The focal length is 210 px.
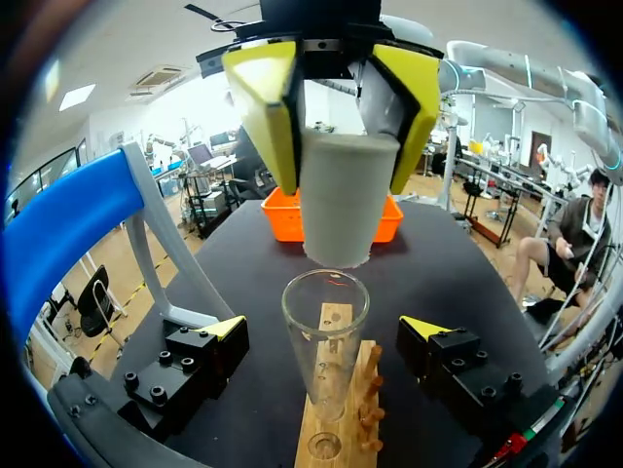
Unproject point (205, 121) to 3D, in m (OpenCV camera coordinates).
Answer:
(-3.098, -3.291, 4.187)

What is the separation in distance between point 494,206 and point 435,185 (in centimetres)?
124.1

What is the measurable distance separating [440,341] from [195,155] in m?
2.261

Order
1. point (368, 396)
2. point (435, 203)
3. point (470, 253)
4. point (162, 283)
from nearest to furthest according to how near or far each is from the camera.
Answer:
1. point (368, 396)
2. point (470, 253)
3. point (162, 283)
4. point (435, 203)

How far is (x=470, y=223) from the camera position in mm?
1911

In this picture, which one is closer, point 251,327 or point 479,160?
point 251,327

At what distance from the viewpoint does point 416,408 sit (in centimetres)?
16.0

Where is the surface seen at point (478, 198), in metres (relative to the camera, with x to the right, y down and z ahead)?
(2.963, -0.862, 3.010)

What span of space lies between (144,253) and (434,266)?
1.594ft

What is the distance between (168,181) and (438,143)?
6.350 meters

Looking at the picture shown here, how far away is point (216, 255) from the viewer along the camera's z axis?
0.422m

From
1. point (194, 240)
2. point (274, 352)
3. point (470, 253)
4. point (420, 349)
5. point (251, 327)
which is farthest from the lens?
point (194, 240)

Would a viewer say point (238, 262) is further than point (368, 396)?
Yes

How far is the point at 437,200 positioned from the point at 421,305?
2342 mm

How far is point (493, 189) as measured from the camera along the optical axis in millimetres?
3167

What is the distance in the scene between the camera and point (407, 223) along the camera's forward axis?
514 millimetres

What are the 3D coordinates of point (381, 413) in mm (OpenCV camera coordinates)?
(47, 134, 117)

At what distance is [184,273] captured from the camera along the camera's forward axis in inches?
7.30

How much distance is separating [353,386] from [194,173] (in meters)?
1.974

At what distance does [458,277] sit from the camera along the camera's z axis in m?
0.334

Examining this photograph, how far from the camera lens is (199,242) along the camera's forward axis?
1.956 m

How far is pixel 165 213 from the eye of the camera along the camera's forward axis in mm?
160

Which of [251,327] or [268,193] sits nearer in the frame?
[251,327]
